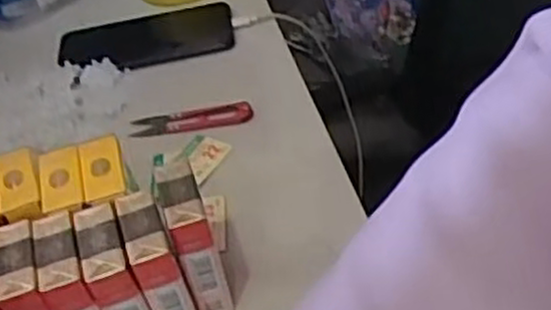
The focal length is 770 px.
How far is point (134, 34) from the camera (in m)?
0.686
